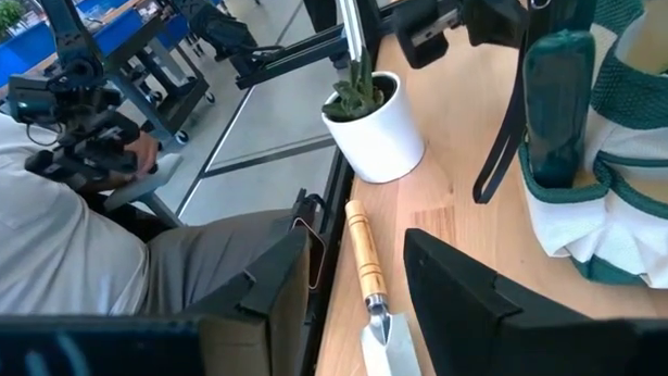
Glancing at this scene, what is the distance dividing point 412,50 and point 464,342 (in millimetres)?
273

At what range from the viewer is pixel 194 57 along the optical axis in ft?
11.878

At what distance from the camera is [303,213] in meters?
0.290

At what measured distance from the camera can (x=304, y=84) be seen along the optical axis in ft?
8.720

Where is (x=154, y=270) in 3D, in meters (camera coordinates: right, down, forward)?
(-0.354, 0.162, 0.687)

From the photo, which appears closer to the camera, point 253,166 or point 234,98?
point 253,166

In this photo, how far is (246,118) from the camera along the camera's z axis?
2702 millimetres

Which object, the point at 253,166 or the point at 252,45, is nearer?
the point at 252,45

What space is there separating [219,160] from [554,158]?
2.462 meters

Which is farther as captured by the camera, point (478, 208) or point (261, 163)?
point (261, 163)

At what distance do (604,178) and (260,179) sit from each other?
1.953m

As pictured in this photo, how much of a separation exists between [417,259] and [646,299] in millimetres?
169

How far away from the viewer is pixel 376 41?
0.546m

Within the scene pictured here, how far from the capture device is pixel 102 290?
0.551 metres

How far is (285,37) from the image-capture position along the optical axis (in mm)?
3547

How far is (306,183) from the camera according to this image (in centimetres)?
180.0

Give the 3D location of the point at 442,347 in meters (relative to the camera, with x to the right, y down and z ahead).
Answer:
(0.025, 0.037, 0.082)

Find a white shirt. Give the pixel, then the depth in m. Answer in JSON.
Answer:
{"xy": [58, 229], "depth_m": 0.488}

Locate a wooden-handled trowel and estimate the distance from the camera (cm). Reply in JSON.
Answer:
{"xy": [364, 263], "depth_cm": 25.7}
